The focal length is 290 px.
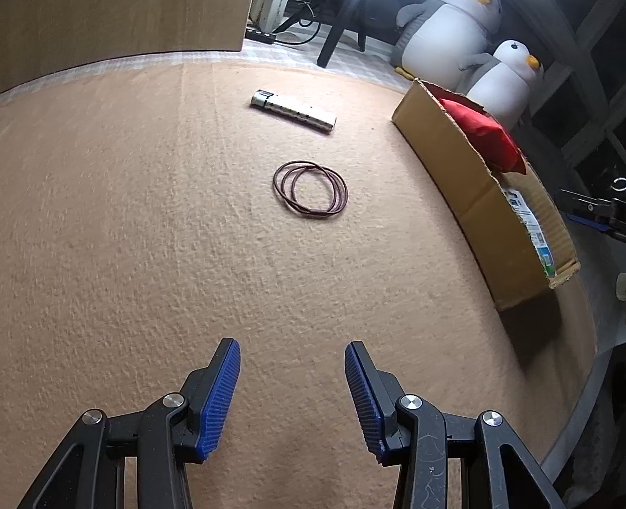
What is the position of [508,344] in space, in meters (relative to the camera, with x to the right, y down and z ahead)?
(0.182, 0.079, 0.208)

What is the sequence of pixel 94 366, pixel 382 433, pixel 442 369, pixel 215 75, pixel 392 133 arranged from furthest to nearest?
1. pixel 392 133
2. pixel 215 75
3. pixel 442 369
4. pixel 94 366
5. pixel 382 433

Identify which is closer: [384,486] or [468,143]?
[384,486]

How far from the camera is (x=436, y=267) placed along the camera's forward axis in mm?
215

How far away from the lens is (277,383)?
0.449ft

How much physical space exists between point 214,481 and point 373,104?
0.387m

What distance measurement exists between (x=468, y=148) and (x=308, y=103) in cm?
16.4

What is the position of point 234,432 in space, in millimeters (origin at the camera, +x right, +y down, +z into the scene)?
(-38, 88, 117)

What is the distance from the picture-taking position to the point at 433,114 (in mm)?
248

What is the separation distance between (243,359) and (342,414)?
63mm

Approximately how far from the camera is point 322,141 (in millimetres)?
240

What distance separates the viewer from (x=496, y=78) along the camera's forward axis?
32.3 cm

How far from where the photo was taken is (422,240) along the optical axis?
222 millimetres

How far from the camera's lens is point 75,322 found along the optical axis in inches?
4.38

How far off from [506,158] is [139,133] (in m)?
0.347

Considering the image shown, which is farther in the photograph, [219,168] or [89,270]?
[219,168]

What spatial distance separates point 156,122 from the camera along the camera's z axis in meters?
0.193

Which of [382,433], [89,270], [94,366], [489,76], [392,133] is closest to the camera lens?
[382,433]

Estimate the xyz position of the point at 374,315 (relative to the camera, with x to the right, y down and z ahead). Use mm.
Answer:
(39, 38, 175)

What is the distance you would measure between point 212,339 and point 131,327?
45mm

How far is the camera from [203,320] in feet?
0.456

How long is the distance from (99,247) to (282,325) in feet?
0.392

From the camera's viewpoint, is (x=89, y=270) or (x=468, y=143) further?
(x=468, y=143)
